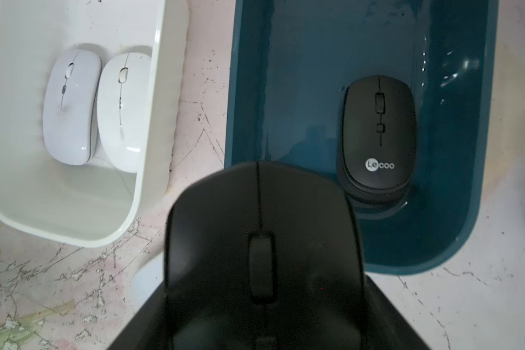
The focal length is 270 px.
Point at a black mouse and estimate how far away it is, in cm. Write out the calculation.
Position in the image: (377, 141)
Edge pixels: (340, 137), (416, 143)
Span in pixels = √((416 − 340)² + (143 − 137)²) = 76 px
Actual span ≈ 5.6 cm
Distance = focal length × actual span ÷ span in pixels = 270 × 5.6 ÷ 76 = 19.9 cm
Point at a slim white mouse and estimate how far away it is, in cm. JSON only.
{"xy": [70, 133], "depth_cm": 26.8}
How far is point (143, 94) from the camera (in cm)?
24.8
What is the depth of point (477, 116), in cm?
16.5
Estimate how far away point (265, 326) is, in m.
0.069
